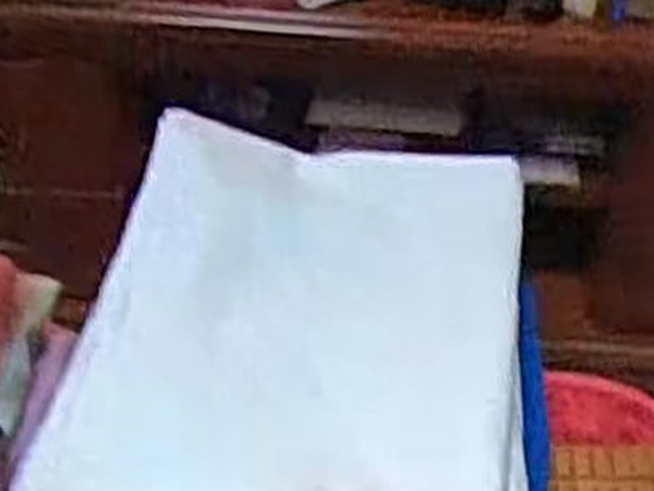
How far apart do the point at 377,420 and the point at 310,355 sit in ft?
0.165

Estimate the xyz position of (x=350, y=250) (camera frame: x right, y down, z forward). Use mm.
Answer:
(13, 3, 723)

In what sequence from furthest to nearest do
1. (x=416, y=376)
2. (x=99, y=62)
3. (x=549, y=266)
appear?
(x=549, y=266) → (x=99, y=62) → (x=416, y=376)

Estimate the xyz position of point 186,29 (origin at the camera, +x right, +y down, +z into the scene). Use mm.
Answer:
(-139, -215, 1302)

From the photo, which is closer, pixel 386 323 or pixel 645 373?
pixel 386 323

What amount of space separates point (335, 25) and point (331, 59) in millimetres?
79

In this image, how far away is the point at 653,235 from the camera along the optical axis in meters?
1.530

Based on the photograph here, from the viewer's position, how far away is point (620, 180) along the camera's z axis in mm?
1490

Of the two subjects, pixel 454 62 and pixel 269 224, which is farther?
pixel 454 62

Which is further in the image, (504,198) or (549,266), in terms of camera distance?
(549,266)

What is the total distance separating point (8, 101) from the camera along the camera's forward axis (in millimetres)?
1372

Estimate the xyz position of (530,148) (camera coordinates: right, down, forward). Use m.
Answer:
(0.241, -0.116, 1.516)

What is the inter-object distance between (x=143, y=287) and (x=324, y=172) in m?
0.140

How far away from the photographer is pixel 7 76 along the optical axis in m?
1.336

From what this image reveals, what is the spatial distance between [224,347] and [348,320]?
0.074 metres

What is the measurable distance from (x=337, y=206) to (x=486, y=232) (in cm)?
8.7

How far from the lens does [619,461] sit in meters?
0.891

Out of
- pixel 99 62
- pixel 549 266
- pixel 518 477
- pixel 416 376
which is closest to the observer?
pixel 518 477

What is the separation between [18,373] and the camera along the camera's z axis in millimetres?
735

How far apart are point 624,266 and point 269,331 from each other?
95.5 centimetres

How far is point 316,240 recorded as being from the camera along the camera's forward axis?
71.8 cm

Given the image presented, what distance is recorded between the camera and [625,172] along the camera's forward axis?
150.2cm

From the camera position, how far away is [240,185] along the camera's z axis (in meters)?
0.717
